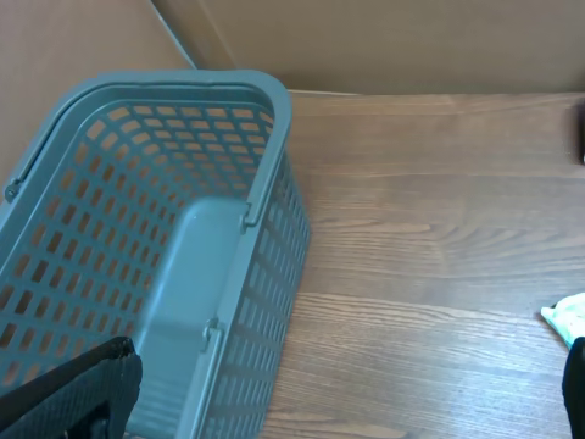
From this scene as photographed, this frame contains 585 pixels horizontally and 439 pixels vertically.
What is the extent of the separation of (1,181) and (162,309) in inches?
10.82

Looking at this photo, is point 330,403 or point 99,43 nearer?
point 330,403

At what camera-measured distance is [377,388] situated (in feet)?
1.678

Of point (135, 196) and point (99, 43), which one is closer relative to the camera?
point (135, 196)

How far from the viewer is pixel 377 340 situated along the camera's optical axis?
53.7 centimetres

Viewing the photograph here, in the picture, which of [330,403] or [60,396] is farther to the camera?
[330,403]

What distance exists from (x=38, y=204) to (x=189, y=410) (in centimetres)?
30.9

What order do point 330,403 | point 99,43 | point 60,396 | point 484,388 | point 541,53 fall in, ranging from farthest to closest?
point 99,43, point 541,53, point 330,403, point 484,388, point 60,396

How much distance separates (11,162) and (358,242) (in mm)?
477

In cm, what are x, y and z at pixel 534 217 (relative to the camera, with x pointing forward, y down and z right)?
(53.9, -0.3, 35.1)

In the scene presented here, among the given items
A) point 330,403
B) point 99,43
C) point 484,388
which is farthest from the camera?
point 99,43

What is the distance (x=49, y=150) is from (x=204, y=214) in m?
0.269

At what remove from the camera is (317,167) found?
2.263ft

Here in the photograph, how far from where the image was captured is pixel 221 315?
12.72 inches

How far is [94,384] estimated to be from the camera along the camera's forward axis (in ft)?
0.272

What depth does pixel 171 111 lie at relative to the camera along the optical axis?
1.648 feet

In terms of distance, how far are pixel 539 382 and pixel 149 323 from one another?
1.838ft

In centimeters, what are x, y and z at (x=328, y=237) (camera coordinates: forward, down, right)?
(62.7, 2.8, 5.9)

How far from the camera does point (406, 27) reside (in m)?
0.605

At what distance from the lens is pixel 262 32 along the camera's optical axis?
0.713 m

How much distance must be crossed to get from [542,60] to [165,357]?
73.8 cm

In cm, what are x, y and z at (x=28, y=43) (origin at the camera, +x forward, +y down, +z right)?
(54.3, -22.7, -33.7)

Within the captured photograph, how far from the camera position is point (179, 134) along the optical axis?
0.545m
